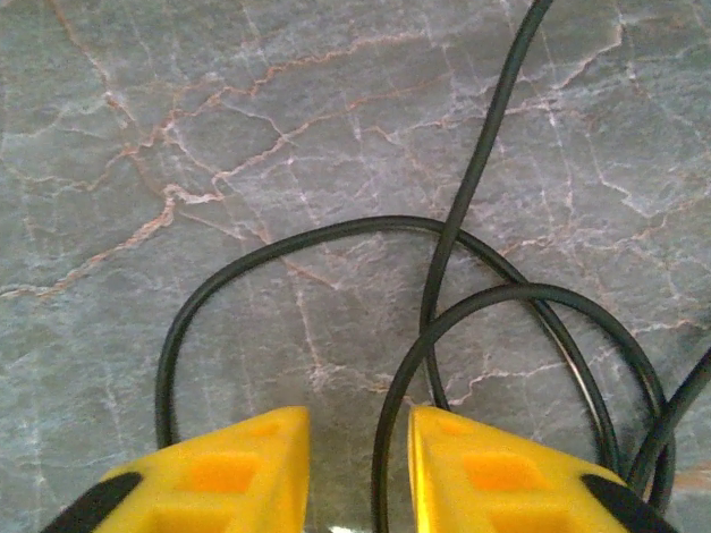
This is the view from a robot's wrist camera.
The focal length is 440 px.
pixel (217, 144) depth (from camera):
10.3 cm
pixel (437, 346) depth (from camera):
9.7 cm
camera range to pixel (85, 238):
10.6 cm
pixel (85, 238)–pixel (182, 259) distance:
2.5 cm
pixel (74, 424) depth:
10.7 cm
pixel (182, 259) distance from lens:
10.3 cm
